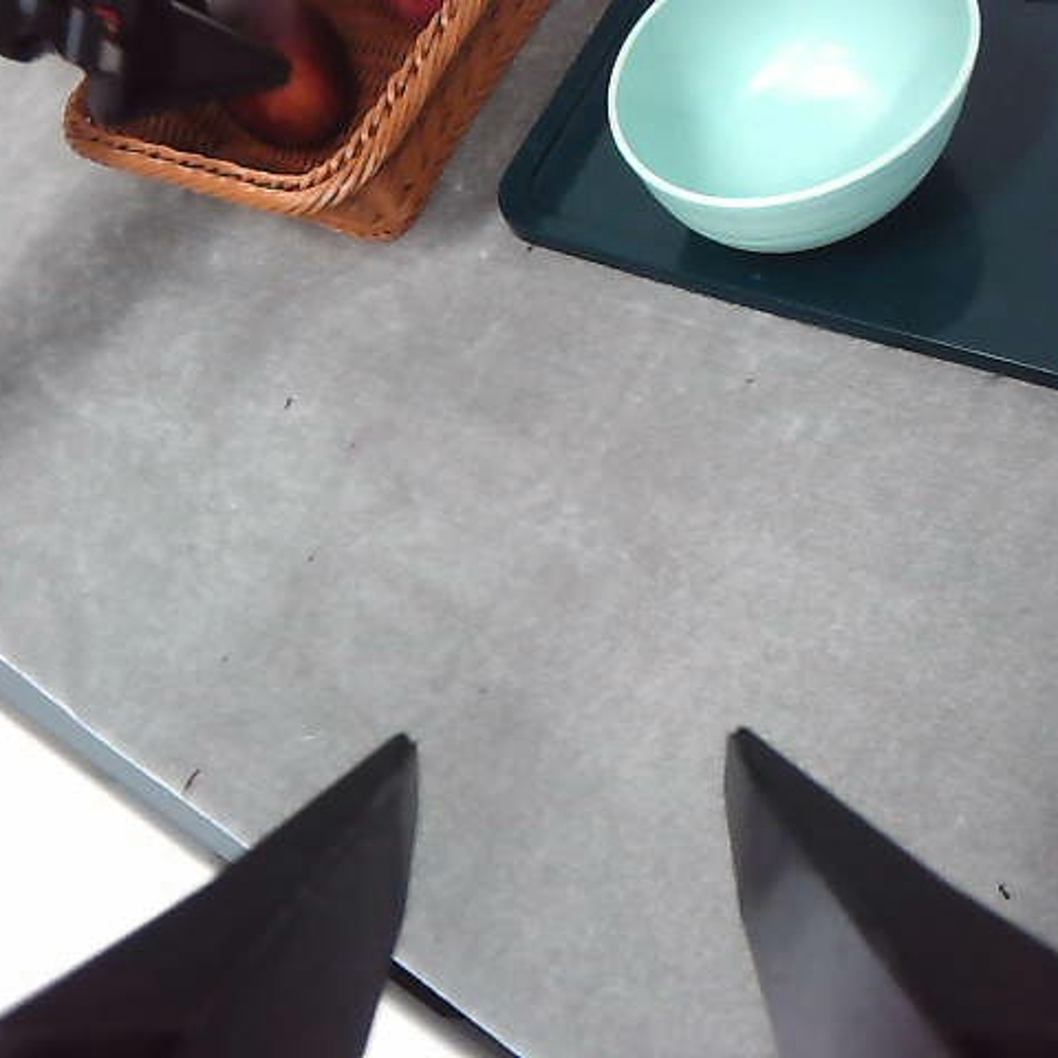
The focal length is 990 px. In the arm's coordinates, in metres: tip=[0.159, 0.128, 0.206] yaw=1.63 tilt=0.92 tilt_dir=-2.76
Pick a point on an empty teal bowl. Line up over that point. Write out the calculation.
Empty teal bowl: at (792, 113)
Where the gripper would land: (824, 924)
Offset right in the image ≈ 0.024 m (measured in the arm's xy plane; from this camera angle, the point appears left of the landing spot)
Offset up in the image ≈ 0.288 m
Image right, in the arm's axes = (cos(yaw), sin(yaw)) = (cos(1.63), sin(1.63)) = (-0.059, 0.998)
Image up, in the arm's axes = (-sin(yaw), cos(yaw)) = (-0.998, -0.059)
Move = offset right × image right + offset up × image up = 0.024 × (-0.059, 0.998) + 0.288 × (-0.998, -0.059) = (-0.289, 0.007) m
Target = tip + move = (0.159, 0.128) + (-0.289, 0.007) = (-0.130, 0.135) m
Length of the move = √((-0.289)² + 0.007²) = 0.289 m
Lined up before moving (within 0.02 m)? 0.289 ≥ 0.02, so no
